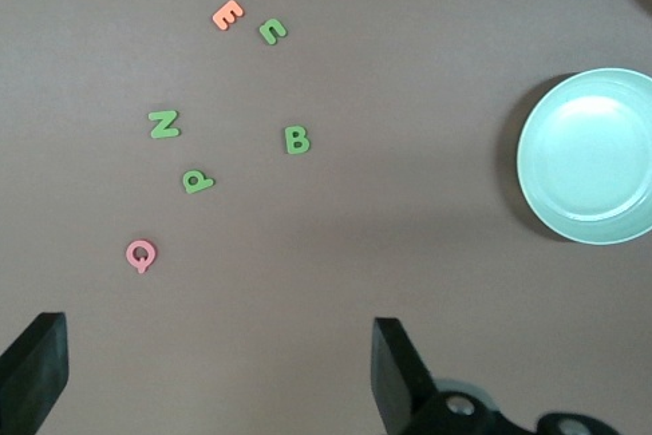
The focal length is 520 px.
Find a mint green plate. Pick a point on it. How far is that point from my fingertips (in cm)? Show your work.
Where the fingertips would meet: at (220, 342), depth ≈ 16.4 cm
Mint green plate: at (600, 155), depth ≈ 59.3 cm
Ahead = object depth − fingertip depth = 59.3 − 16.4 = 42.9 cm
Right of the fingertips ≈ 41.1 cm
Down from the fingertips ≈ -5.1 cm
Straight-line distance = √(ahead² + right² + down²) = √(42.9² + 41.1² + (-5.1)²) = 59.6 cm
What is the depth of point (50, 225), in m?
0.604
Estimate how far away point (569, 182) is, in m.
0.595
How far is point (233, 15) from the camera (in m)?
0.581
